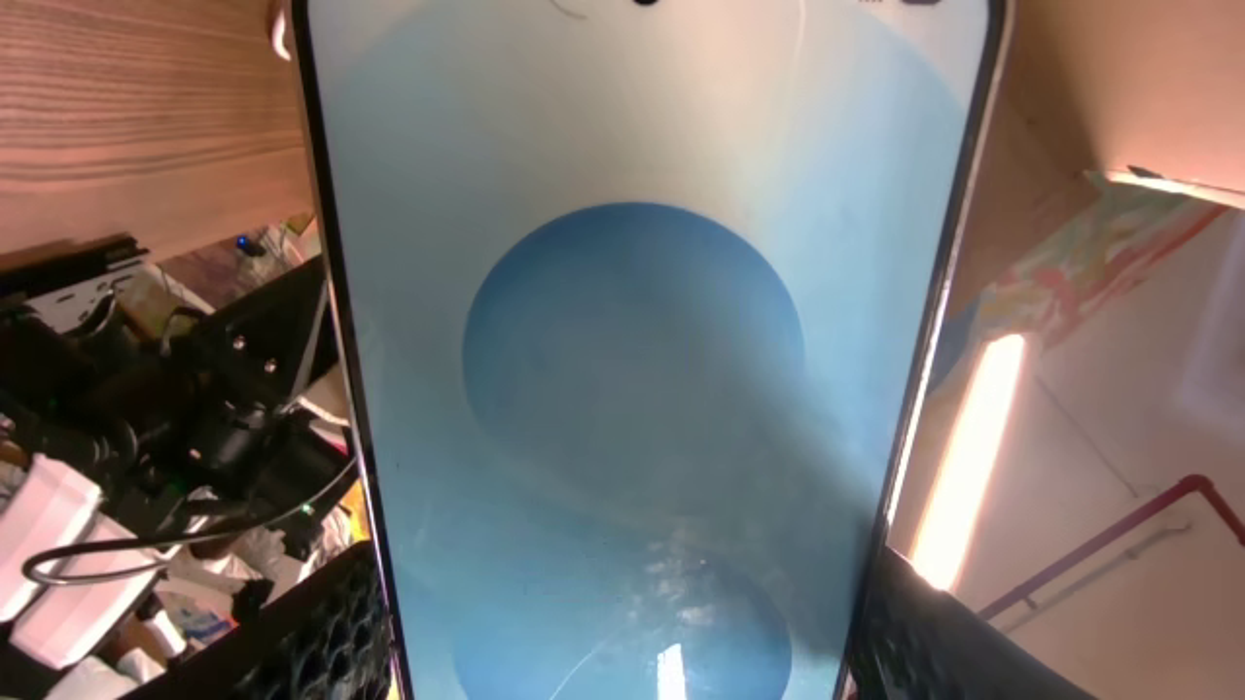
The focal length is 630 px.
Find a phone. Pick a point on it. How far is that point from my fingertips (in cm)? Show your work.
Where the fingertips would meet: pixel (617, 574), depth: about 9.5 cm
Phone: pixel (642, 183), depth: about 6.8 cm
Ahead = object depth - fingertip depth = 6.8 - 9.5 = -2.7 cm
Right of the fingertips: about 0.3 cm
Down from the fingertips: about -5.2 cm
Distance = sqrt(ahead^2 + right^2 + down^2) = sqrt((-2.7)^2 + 0.3^2 + (-5.2)^2) = 5.9 cm
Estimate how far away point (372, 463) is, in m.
0.08
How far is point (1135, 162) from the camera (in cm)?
72.1
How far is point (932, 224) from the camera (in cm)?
6.9
